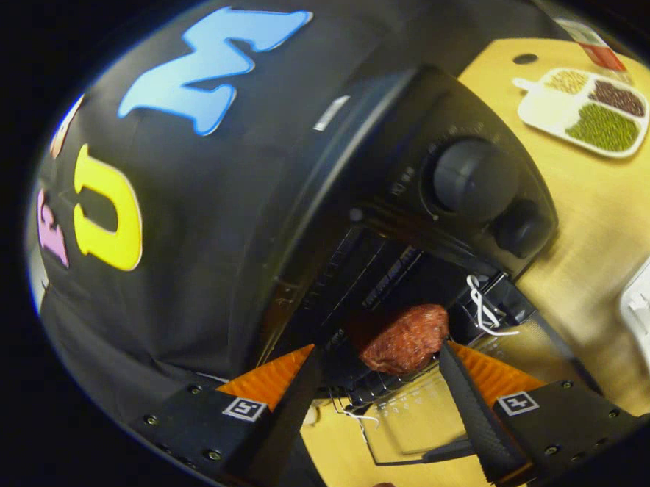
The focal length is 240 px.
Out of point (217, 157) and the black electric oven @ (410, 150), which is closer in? The black electric oven @ (410, 150)
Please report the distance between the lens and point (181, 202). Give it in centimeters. 38.3 cm
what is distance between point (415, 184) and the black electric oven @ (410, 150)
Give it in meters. 0.016 m
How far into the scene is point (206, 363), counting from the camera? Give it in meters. 0.497 m
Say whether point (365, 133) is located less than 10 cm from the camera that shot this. Yes
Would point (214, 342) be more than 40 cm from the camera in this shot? Yes
